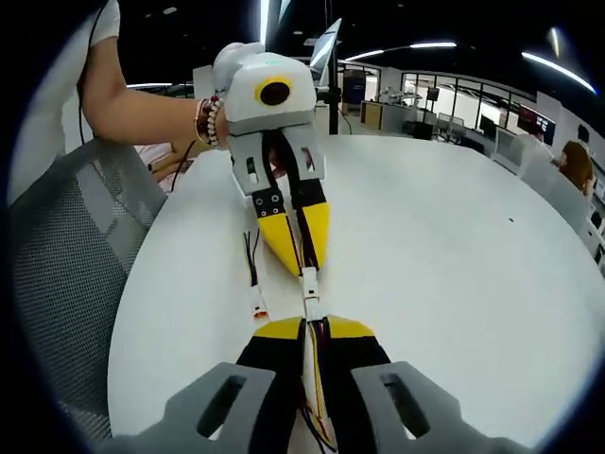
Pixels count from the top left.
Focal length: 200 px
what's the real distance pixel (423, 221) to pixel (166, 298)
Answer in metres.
0.298
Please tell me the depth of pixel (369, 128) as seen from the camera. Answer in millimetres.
4422
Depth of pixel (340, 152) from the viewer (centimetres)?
42.7
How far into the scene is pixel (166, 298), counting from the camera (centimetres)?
14.0
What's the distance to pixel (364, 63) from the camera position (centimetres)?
458.3
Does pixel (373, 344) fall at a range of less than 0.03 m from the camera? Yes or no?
no
